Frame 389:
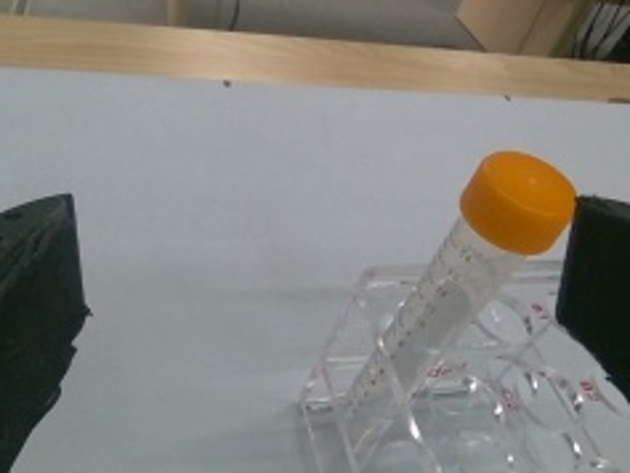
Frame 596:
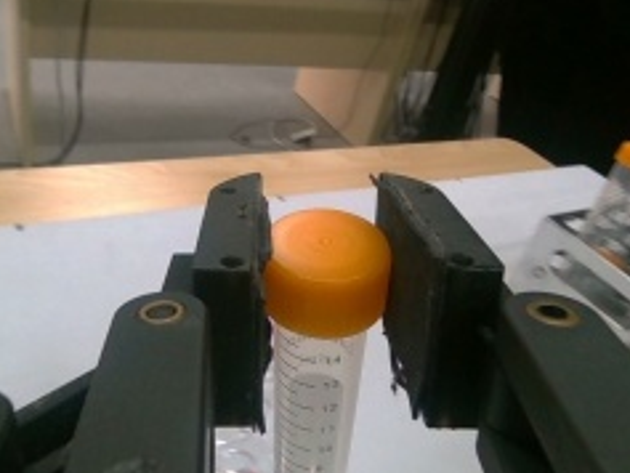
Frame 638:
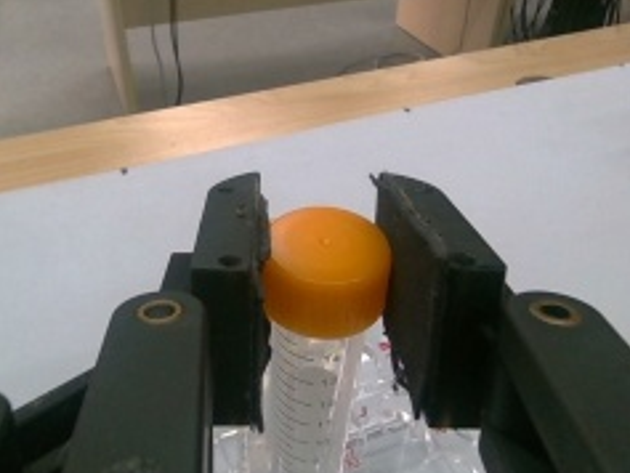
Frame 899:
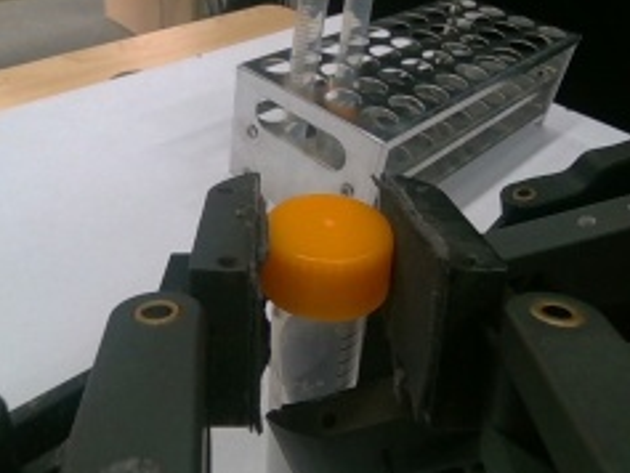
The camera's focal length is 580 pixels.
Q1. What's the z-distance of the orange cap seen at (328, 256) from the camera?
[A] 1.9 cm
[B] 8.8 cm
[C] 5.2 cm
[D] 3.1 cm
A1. [B] 8.8 cm

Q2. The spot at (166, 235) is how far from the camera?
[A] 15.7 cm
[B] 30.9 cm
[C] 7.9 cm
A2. [B] 30.9 cm

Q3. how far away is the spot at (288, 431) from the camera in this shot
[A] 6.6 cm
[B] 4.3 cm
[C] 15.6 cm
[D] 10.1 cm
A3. [D] 10.1 cm

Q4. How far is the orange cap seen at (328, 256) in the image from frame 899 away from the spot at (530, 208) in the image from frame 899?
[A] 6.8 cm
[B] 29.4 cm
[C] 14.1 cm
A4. [A] 6.8 cm

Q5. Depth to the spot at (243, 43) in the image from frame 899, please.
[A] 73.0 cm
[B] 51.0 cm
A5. [B] 51.0 cm

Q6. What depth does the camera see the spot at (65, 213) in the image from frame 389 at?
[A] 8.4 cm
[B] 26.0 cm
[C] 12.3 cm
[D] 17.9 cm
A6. [A] 8.4 cm

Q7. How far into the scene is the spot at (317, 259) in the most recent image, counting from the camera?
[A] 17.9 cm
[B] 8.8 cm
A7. [B] 8.8 cm

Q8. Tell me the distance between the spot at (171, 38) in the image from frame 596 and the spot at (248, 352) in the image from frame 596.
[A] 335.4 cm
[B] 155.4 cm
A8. [B] 155.4 cm

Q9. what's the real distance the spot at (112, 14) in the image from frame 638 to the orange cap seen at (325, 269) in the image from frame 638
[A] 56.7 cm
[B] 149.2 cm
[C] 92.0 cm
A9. [B] 149.2 cm

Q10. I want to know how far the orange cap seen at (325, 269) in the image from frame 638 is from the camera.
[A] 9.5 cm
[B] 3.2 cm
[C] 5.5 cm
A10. [A] 9.5 cm

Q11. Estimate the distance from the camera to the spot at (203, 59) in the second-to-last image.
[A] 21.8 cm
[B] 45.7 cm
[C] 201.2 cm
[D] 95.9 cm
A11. [C] 201.2 cm

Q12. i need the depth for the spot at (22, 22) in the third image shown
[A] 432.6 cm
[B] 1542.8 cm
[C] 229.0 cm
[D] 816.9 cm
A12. [C] 229.0 cm

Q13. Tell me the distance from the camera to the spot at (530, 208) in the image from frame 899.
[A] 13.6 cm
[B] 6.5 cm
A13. [A] 13.6 cm

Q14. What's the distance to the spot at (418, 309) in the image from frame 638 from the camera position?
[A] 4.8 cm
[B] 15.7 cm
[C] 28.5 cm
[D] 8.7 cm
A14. [D] 8.7 cm

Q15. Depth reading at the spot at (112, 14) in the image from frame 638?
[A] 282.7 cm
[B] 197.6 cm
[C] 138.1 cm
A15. [C] 138.1 cm

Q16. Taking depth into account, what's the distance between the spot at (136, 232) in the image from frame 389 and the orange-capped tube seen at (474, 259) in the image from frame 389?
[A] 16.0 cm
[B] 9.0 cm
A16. [A] 16.0 cm

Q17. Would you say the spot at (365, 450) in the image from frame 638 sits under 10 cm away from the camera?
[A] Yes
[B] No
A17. [B] No

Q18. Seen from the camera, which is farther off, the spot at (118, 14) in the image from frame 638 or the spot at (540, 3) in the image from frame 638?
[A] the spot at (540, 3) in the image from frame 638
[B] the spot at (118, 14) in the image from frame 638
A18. [A] the spot at (540, 3) in the image from frame 638

